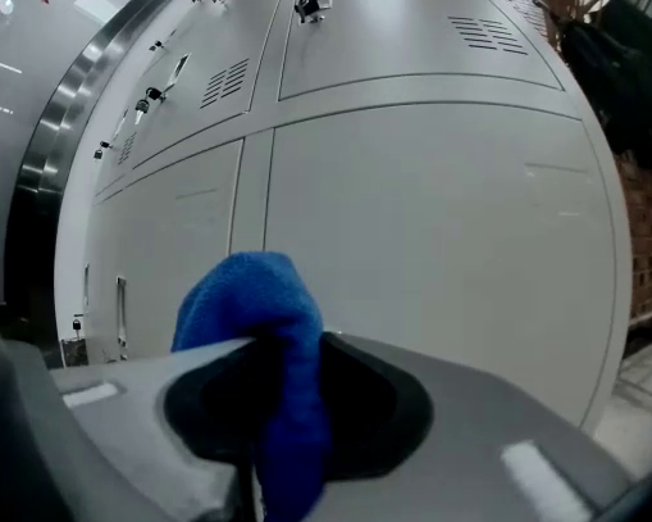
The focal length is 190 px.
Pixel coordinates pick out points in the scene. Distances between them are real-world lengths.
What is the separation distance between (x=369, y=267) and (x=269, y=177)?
0.309ft

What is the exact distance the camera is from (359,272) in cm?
11.2

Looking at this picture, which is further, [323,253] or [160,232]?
[160,232]

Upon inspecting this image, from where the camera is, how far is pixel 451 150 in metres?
0.10

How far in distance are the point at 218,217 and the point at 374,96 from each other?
154 mm

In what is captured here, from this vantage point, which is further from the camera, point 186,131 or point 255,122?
point 186,131

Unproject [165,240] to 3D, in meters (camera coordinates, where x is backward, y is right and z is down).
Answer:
(-0.161, -0.166, -0.018)

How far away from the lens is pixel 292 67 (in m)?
0.13

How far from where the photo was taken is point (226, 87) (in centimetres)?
15.1

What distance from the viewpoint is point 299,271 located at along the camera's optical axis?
121 millimetres

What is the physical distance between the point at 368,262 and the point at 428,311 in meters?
0.04

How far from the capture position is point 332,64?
4.68 inches

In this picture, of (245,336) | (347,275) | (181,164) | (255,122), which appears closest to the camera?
(245,336)

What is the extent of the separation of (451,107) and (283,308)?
16.4 centimetres

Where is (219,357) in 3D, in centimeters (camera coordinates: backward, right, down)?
(-6.7, -4.1, 3.9)

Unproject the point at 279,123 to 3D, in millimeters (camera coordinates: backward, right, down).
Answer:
(-129, -35, -110)

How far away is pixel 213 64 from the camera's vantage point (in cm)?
16.5

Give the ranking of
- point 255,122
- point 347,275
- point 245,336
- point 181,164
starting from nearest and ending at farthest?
point 245,336 < point 347,275 < point 255,122 < point 181,164

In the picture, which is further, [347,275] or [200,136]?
[200,136]

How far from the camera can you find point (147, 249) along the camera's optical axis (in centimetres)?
17.1

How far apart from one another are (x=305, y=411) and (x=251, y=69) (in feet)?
1.01

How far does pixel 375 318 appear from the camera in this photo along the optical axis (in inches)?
4.27

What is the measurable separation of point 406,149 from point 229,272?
0.12 m
